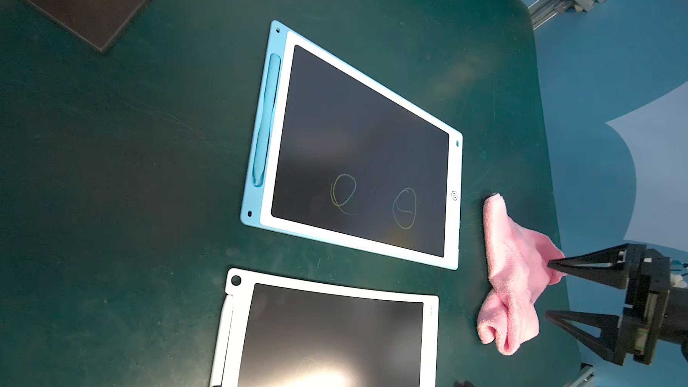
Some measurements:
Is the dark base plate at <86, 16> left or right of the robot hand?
left
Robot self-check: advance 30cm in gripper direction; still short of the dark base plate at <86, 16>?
no
